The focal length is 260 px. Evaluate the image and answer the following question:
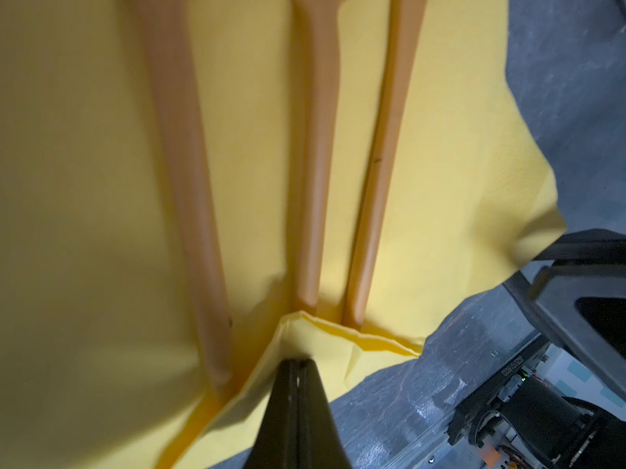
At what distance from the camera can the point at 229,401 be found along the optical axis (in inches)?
3.35

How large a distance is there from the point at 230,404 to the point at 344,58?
0.315ft

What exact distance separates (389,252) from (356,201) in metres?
0.03

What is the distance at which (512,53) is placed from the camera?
9.7 centimetres

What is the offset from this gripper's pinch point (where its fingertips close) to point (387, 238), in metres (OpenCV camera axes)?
(0.034, -0.047, 0.003)

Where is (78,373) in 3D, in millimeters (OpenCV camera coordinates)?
(-55, 30, 59)

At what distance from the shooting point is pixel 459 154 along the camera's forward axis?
99 millimetres

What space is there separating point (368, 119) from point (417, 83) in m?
0.02

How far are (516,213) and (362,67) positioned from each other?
0.356 feet

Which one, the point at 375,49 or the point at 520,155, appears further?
the point at 520,155

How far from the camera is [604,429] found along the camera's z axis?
0.28 meters

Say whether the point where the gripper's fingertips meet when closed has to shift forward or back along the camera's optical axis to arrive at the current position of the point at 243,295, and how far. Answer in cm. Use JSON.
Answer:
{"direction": "back", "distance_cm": 2.0}

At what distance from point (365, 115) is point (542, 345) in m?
0.41

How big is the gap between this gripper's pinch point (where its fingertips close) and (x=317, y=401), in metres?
0.02

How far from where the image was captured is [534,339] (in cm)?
35.3

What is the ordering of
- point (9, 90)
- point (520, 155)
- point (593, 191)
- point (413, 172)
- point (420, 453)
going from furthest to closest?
point (420, 453), point (593, 191), point (520, 155), point (413, 172), point (9, 90)

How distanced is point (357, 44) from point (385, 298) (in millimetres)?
87

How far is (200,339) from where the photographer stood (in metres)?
0.07

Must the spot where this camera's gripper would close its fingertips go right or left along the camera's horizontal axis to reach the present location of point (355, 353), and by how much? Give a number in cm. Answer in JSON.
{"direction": "right", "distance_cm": 2.2}

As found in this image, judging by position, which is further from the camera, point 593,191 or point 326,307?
point 593,191

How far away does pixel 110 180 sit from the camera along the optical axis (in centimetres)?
4.7

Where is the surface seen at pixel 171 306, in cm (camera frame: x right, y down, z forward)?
(-3.6, 1.7, 6.4)

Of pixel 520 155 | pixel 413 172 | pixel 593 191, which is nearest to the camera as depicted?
pixel 413 172

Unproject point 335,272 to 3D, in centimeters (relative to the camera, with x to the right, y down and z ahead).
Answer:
(0.8, 1.2, 9.3)

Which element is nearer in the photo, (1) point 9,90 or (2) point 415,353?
(1) point 9,90

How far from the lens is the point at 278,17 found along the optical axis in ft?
0.16

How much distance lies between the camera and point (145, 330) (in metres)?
0.06
